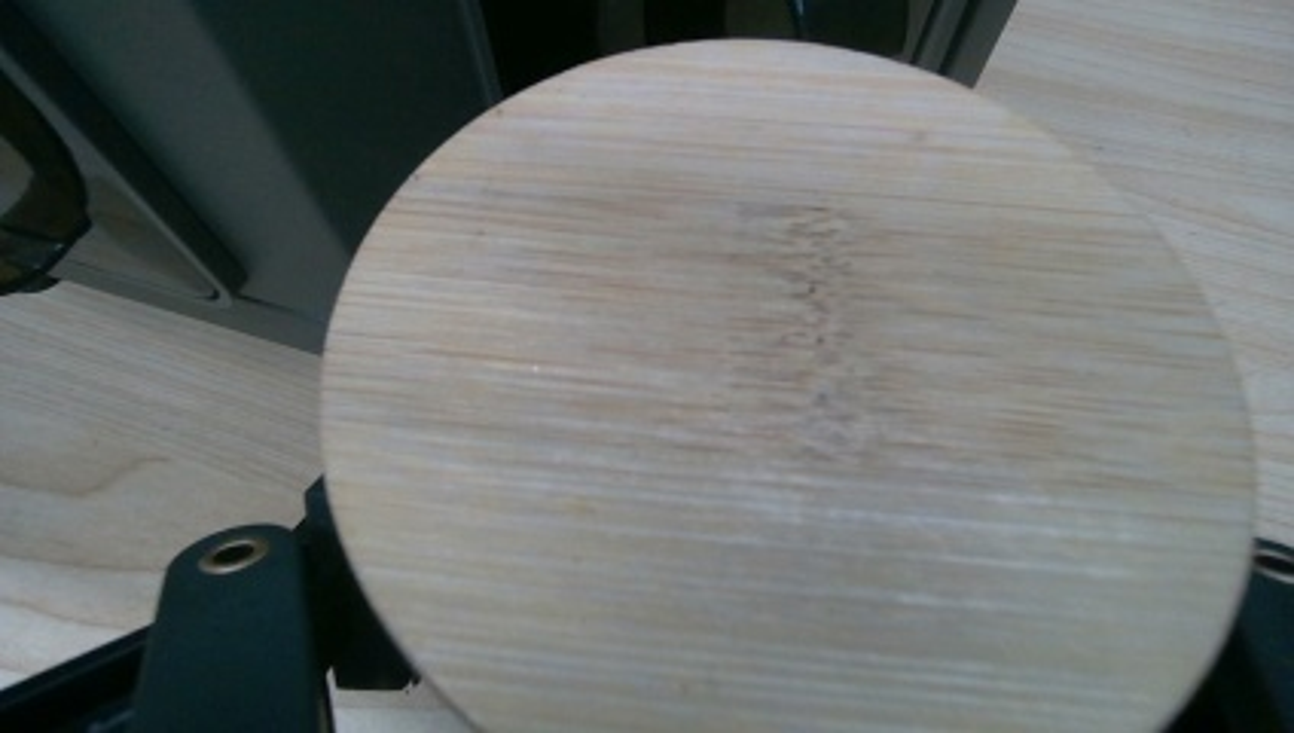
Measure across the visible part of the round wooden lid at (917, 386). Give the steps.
Real size ≈ 8.9 cm
Endpoints: (325, 386), (1240, 386)
Size in pixels = 1240 - 325 = 915 px
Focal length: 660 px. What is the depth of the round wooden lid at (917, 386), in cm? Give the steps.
Depth = focal length * real size / size in pixels = 660 * 8.9 / 915 = 6.4 cm
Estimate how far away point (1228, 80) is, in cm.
21.9
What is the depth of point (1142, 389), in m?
0.06
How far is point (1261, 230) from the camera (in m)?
0.19
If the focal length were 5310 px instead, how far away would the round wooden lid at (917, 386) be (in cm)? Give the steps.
Depth = focal length * real size / size in pixels = 5310 * 8.9 / 915 = 51.6 cm
